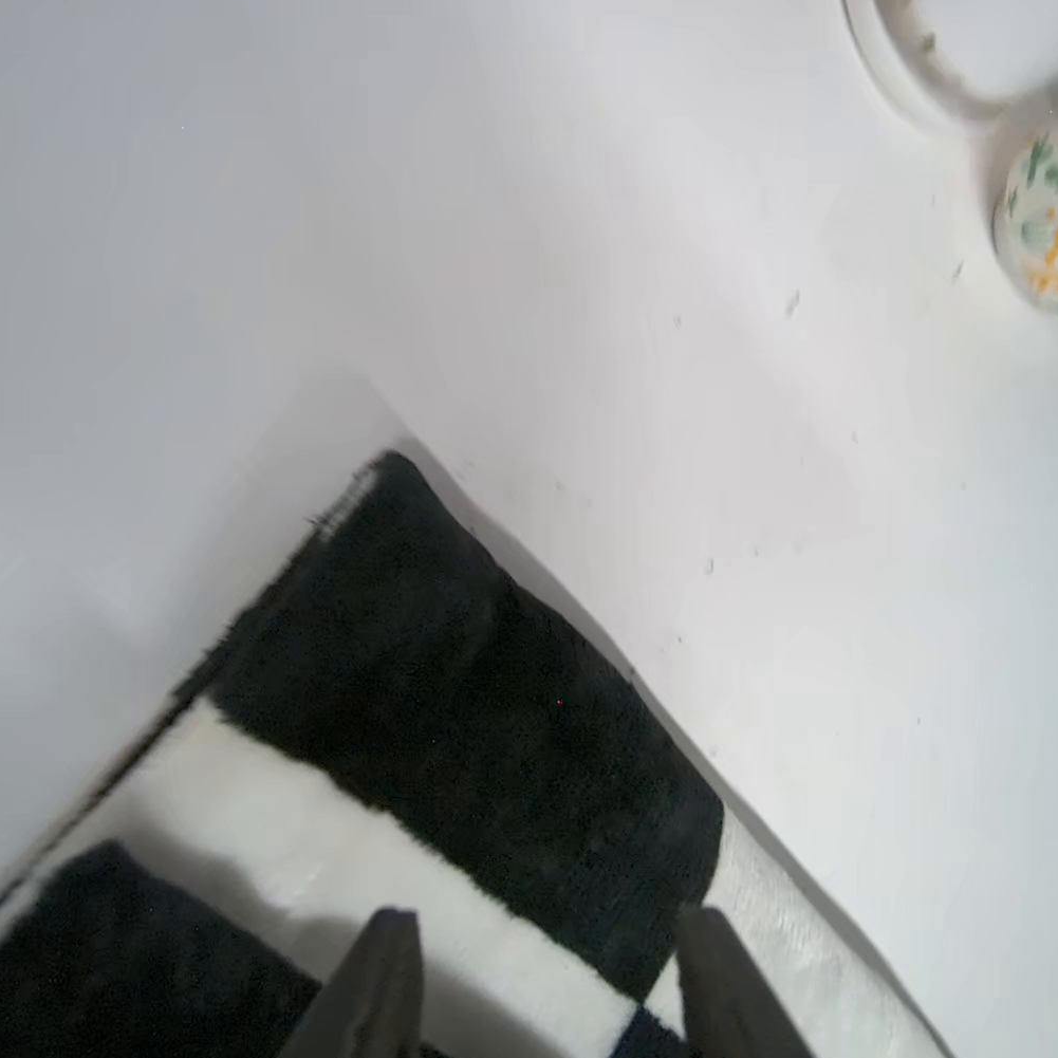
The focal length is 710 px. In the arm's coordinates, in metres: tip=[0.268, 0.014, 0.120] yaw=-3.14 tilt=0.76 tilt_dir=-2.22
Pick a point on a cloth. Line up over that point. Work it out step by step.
Cloth: pixel (405, 749)
Going straight down, the gripper lands at: (388, 805)
Gap right in the image ≈ 0.003 m
Gap up in the image ≈ 0.012 m
Image right, in the arm's axes = (cos(yaw), sin(yaw)) = (cos(-3.14), sin(-3.14)) = (-1.000, -0.002)
Image up, in the arm's axes = (-sin(yaw), cos(yaw)) = (0.002, -1.000)
Move = gap right · image right + gap up · image up = 0.003 · (-1.000, -0.002) + 0.012 · (0.002, -1.000) = (-0.003, -0.012) m
New position = tip + move = (0.268, 0.014) + (-0.003, -0.012) = (0.265, 0.002) m
Distance to move = √((-0.003)² + (-0.012)²) = 0.012 m
Already lined up (within 0.02 m)? 0.012 < 0.02, so yes
